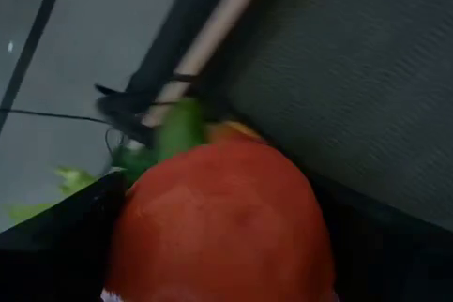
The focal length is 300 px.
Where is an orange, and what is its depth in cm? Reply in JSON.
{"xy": [215, 218], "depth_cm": 7.4}
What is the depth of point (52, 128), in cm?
157.1
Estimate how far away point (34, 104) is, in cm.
158.8
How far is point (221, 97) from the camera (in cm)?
31.6
